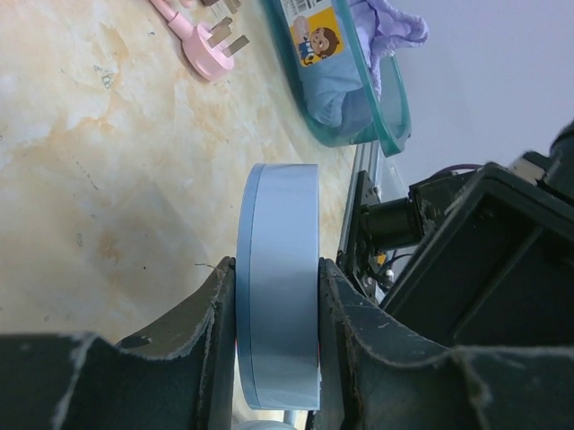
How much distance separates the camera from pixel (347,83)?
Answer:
Looks like 15.3 inches.
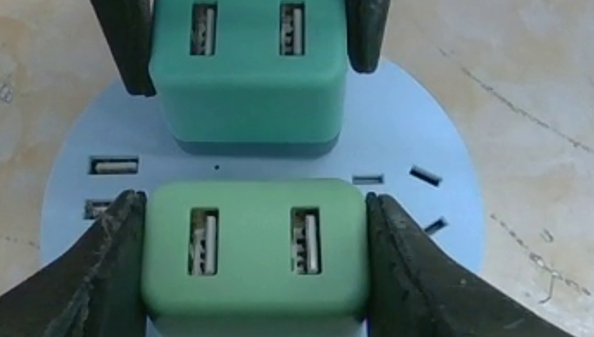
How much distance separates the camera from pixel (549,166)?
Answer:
Looks like 8.7 inches.
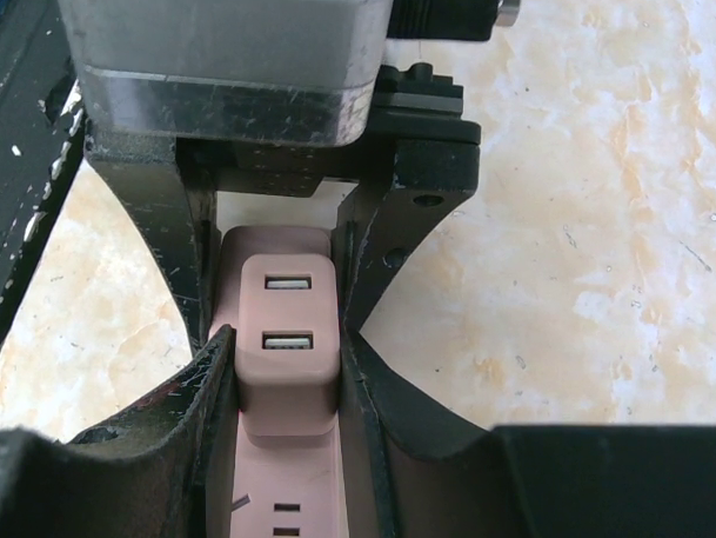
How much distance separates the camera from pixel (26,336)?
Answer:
Looks like 8.4 inches.
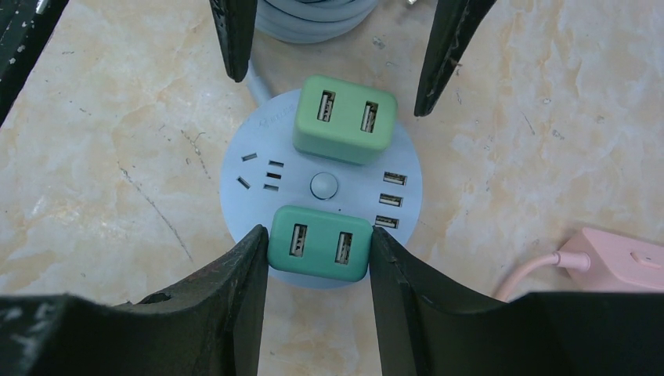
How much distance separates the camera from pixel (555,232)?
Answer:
Looks like 9.6 inches.
